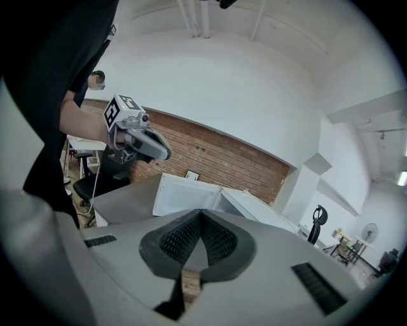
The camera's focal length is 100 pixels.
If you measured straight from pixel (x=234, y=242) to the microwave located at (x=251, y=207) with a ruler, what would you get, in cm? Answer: It's about 44.7 centimetres.
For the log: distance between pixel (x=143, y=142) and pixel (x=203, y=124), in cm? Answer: It comes to 80.3 centimetres.
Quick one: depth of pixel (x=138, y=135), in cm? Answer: Approximately 17.2 centimetres.
